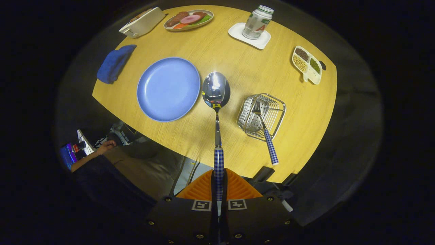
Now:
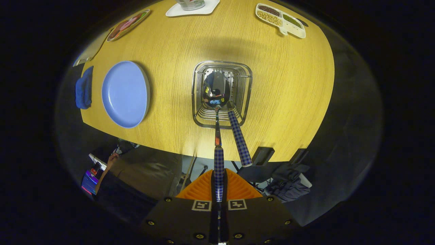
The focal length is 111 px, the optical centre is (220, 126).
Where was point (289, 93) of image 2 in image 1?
[295, 127]
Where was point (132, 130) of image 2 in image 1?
[155, 124]
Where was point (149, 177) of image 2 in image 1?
[149, 176]
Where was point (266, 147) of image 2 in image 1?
[269, 167]
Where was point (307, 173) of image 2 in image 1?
[290, 199]
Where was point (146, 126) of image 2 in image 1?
[173, 126]
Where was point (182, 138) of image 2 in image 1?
[204, 146]
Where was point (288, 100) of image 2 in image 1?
[293, 132]
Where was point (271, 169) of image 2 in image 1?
hidden
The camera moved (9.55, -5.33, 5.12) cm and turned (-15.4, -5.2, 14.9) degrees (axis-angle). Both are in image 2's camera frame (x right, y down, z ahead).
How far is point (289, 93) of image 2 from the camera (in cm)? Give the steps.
In image 1: (295, 127)
Lens distortion: too large to triangulate
Depth by eye: about 23.6 cm
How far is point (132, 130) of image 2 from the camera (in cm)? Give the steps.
In image 1: (155, 124)
Lens distortion: too large to triangulate
Depth by eye: about 27.8 cm
